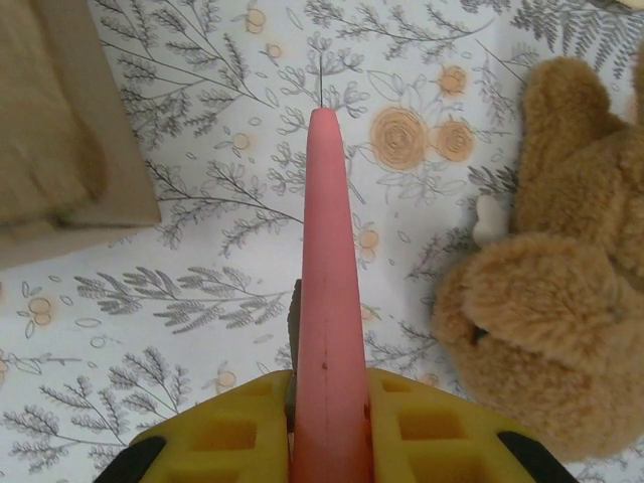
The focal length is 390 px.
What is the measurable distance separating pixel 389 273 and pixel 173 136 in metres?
0.148

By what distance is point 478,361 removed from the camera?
20.5cm

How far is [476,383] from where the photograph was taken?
20.8 cm

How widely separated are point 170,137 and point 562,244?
0.200 metres

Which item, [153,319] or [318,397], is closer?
[318,397]

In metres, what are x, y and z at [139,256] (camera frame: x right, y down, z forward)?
(-0.097, 0.008, 0.205)

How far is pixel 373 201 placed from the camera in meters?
0.243

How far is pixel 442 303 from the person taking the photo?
23.0cm

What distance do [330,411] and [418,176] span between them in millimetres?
208

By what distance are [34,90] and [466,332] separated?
24.9 cm

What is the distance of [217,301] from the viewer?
0.217 m

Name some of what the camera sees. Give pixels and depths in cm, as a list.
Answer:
- teddy bear (564,303): 16.4 cm

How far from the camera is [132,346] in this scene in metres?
0.205

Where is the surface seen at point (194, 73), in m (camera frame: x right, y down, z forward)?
(-0.070, -0.090, 0.209)

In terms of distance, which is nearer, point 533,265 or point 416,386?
point 416,386

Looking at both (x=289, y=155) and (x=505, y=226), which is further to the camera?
(x=505, y=226)

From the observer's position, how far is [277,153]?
22.4 centimetres

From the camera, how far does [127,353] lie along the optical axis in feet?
0.672
